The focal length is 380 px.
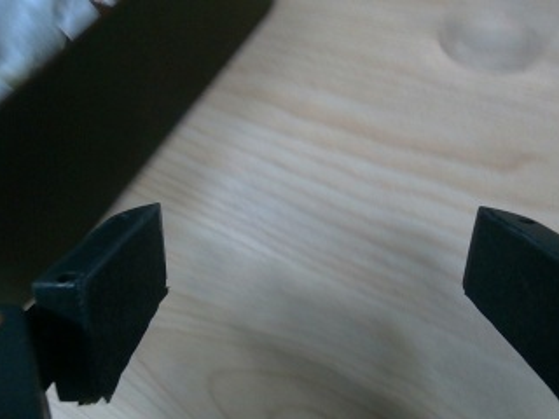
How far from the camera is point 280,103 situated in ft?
0.572

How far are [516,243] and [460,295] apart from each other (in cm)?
5.6

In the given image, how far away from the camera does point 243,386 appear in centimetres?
11.5

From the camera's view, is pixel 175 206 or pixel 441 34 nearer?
pixel 175 206

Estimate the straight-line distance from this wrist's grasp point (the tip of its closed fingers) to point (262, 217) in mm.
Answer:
35

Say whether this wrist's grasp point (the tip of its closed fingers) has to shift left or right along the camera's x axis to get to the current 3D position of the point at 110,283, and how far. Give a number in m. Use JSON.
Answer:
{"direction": "left", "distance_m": 0.037}

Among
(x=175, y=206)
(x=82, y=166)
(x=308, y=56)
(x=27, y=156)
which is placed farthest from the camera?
(x=308, y=56)

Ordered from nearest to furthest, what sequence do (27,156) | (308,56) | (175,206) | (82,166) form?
(27,156) → (82,166) → (175,206) → (308,56)

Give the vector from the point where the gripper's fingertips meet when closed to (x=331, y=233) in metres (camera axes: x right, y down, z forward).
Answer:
(0.011, 0.002, 0.027)

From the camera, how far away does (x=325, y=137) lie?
0.163m

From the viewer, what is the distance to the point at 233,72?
18.7cm

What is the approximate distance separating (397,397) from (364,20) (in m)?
0.183

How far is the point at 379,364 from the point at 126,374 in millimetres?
79

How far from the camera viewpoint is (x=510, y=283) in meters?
0.077

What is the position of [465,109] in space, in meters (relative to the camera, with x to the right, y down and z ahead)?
(0.082, -0.044, 0.167)

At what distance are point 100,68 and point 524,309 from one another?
13.1 cm

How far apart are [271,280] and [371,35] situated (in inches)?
5.54

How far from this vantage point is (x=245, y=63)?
19.0 centimetres

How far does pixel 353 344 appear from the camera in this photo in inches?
4.73

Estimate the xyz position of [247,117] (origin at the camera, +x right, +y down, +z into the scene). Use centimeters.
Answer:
(-1.5, -4.1, 17.1)

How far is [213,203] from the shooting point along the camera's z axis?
0.149m

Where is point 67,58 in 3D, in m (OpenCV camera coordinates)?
(-0.060, -0.043, 0.107)

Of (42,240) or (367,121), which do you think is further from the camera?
(367,121)

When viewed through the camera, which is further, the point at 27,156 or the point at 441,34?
the point at 441,34

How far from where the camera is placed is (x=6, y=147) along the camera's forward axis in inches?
3.94

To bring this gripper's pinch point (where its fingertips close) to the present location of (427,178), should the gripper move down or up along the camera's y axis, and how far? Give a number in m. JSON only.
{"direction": "up", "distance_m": 0.018}

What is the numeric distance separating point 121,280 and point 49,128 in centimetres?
6.8
